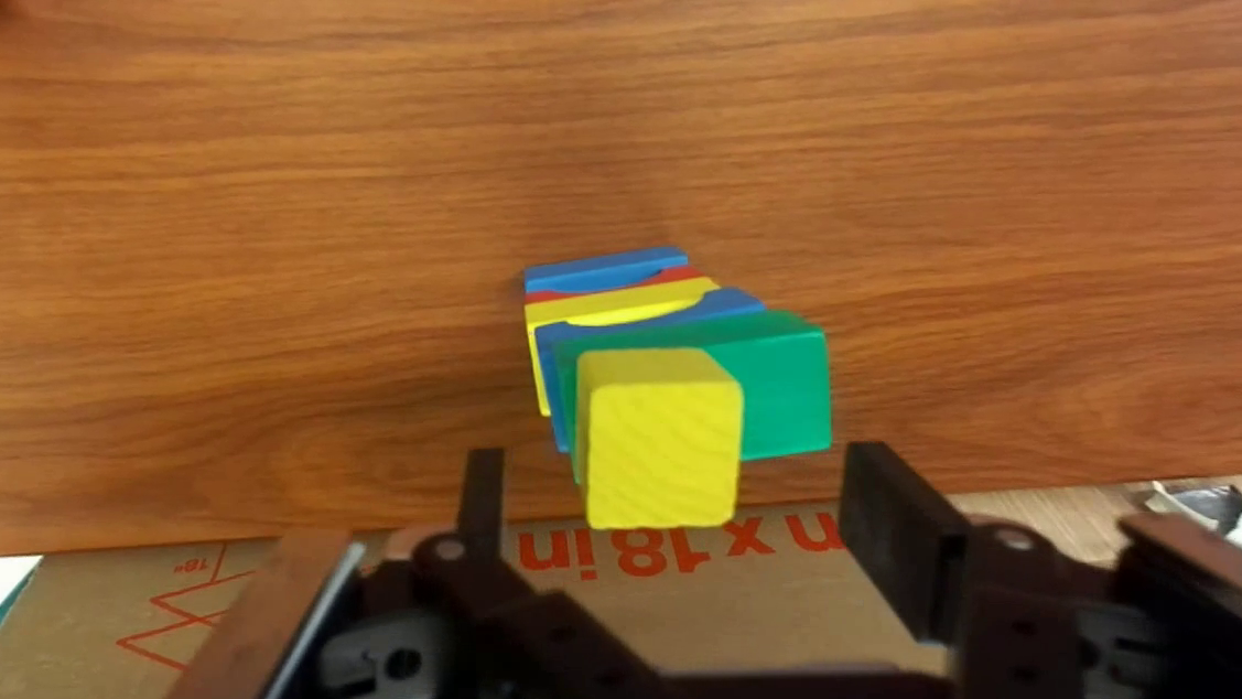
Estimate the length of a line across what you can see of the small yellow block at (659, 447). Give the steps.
True span ≈ 3.8 cm
Endpoints: (659, 348), (659, 528)
Span in the image = 528 - 348 = 180 px
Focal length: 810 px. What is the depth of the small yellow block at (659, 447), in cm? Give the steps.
Distance = focal length · true span / span in the image = 810 · 3.8 / 180 = 17.1 cm
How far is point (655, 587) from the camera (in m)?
0.342
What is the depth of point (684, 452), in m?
0.159
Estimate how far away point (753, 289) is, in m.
0.327
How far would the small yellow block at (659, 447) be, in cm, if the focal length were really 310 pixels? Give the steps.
Distance = focal length · true span / span in the image = 310 · 3.8 / 180 = 6.5 cm
